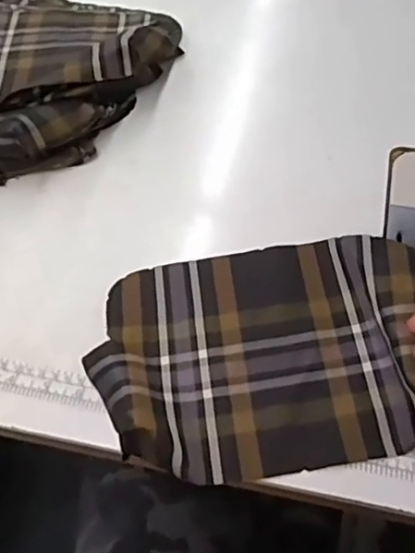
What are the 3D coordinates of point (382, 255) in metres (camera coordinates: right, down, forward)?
(0.130, -0.017, 0.421)

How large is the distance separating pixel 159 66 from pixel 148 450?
1.153 ft

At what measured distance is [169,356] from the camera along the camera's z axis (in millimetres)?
423

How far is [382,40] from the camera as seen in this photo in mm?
552

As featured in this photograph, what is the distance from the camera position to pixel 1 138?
47.7 centimetres

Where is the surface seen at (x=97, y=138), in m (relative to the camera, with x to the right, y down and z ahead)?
(-0.099, -0.128, 0.523)

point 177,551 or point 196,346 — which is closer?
point 196,346

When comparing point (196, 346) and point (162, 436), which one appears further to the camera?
point (196, 346)

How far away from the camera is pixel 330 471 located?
14.77 inches

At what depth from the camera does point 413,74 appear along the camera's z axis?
52.0 cm

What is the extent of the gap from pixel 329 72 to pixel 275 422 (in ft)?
1.311

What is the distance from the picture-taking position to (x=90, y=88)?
19.83 inches

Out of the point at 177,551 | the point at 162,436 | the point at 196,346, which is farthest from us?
the point at 177,551

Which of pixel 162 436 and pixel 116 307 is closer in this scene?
pixel 162 436

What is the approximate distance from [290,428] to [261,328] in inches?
2.99

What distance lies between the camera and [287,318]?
0.431 meters

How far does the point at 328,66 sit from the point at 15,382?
44.7 centimetres

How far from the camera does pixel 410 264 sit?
405 millimetres

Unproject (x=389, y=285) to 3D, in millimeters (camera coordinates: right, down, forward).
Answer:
(129, 5, 401)

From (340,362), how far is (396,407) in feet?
0.152

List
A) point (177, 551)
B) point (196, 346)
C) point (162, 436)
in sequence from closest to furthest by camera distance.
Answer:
point (162, 436), point (196, 346), point (177, 551)

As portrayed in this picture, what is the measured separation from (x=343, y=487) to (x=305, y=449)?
32 millimetres

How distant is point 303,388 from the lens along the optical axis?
40.2 cm
